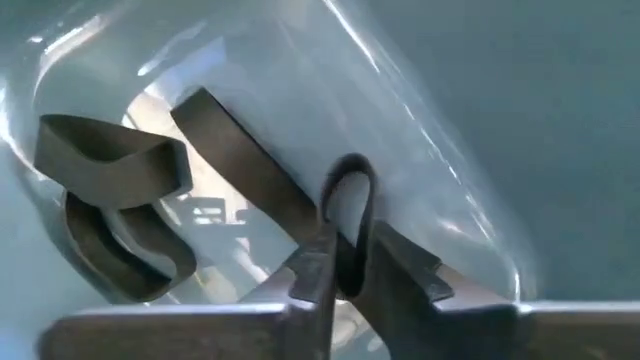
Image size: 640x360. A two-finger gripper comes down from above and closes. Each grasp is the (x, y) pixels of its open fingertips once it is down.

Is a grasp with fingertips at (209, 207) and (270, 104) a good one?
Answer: Yes

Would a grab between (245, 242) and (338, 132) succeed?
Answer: Yes

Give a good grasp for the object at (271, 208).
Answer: [[215, 206], [281, 125]]

